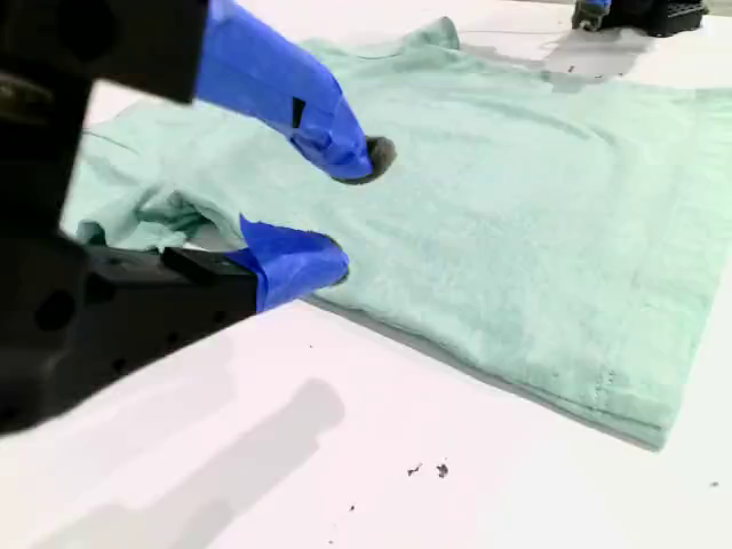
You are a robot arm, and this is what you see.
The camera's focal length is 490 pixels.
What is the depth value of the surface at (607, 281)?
0.148 metres
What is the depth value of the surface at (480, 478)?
0.112 metres
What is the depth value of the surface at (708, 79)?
0.327 metres
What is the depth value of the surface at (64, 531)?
0.108 metres
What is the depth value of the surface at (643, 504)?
0.106 metres
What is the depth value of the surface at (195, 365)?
0.142 metres
